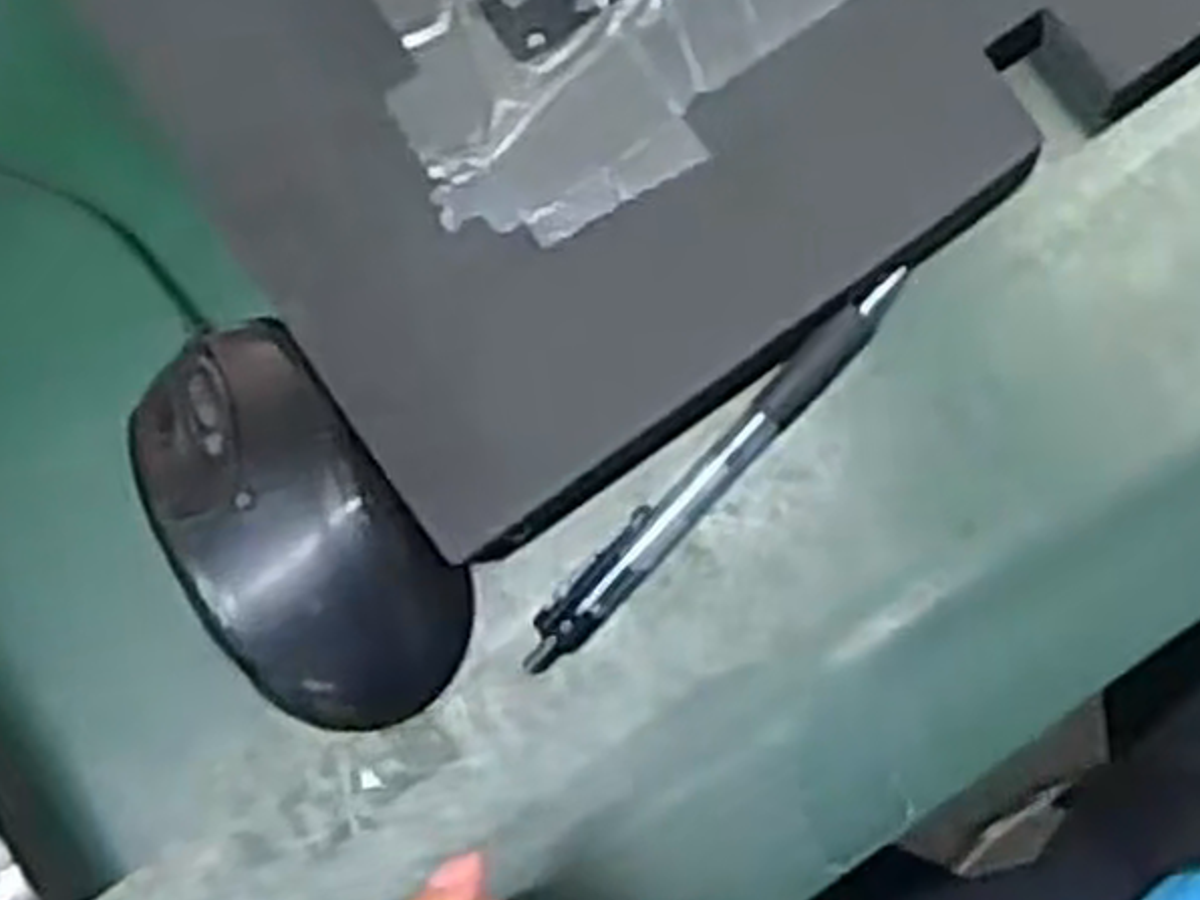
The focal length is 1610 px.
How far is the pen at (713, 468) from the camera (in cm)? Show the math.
Edges: (906, 267), (525, 666)
Real span across the line of sight ~ 14.5 cm
Span in the image = sqrt((906 - 525)**2 + (666 - 267)**2) = 552 px
Distance = focal length * real span / span in the image = 1610 * 14.5 / 552 = 42.3 cm
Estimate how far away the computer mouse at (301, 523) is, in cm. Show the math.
Edges: (165, 365), (423, 711)
Real span across the line of sight ~ 11.3 cm
Span in the image = sqrt((423 - 165)**2 + (711 - 365)**2) = 432 px
Distance = focal length * real span / span in the image = 1610 * 11.3 / 432 = 42.1 cm
